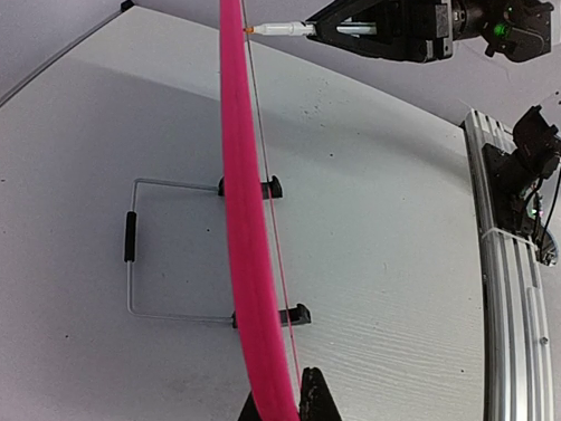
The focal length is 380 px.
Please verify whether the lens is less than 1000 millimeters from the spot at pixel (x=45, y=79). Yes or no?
Yes

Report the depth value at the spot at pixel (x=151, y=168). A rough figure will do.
Somewhere near 431 millimeters.

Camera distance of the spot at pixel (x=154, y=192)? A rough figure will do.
Approximately 413 millimeters.

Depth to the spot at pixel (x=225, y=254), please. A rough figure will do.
391 millimeters, roughly.

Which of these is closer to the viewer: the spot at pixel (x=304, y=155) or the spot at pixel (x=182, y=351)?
Closer: the spot at pixel (x=182, y=351)

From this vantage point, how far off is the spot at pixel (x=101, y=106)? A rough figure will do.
Close to 469 millimeters.

